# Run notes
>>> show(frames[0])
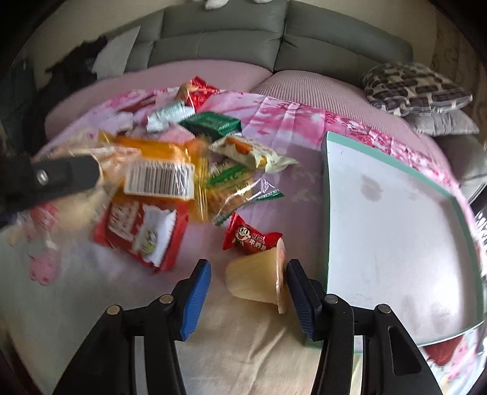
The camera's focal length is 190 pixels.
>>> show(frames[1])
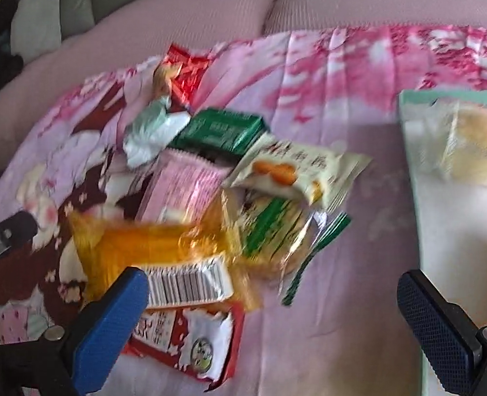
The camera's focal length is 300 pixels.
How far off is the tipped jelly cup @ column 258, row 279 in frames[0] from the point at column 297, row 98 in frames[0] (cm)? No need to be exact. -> Approx. 43 centimeters
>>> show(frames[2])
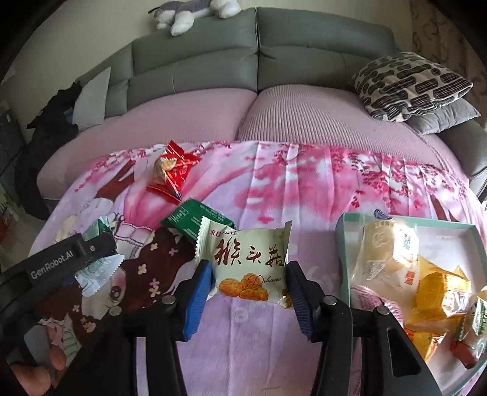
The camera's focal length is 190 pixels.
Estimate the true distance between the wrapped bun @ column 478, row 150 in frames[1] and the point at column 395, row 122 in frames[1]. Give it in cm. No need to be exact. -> Approx. 9 centimeters
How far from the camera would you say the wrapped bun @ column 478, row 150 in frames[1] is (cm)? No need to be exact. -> Approx. 13 centimeters
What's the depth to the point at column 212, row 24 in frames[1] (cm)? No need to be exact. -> Approx. 48 centimeters
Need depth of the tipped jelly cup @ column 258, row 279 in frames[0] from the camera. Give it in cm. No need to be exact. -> Approx. 10 centimeters
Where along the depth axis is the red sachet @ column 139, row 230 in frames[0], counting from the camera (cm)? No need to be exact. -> Approx. 11 centimeters
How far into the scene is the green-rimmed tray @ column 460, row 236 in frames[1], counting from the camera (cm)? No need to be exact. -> Approx. 15 centimeters
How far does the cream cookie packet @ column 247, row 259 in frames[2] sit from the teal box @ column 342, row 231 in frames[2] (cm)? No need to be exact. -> Approx. 10 centimeters
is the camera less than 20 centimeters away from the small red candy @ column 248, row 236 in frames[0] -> Yes
